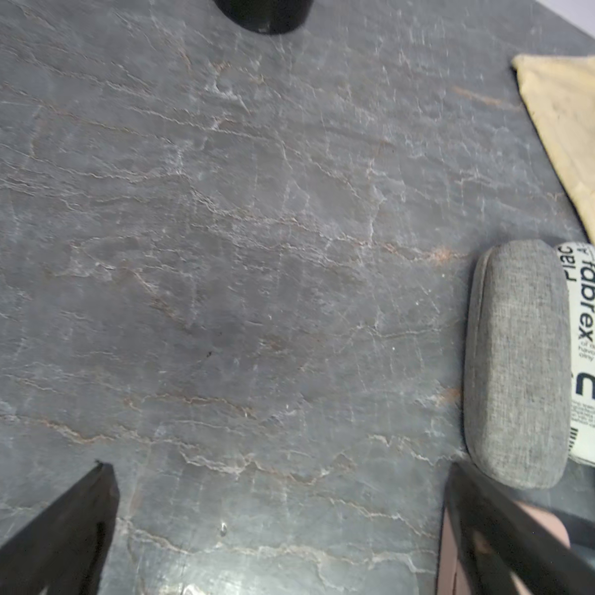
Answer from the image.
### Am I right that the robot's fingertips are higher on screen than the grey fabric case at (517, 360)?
no

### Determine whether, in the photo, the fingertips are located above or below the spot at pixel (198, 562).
above

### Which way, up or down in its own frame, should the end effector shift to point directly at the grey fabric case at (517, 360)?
down

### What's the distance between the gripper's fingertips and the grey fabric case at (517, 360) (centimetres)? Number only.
20.4

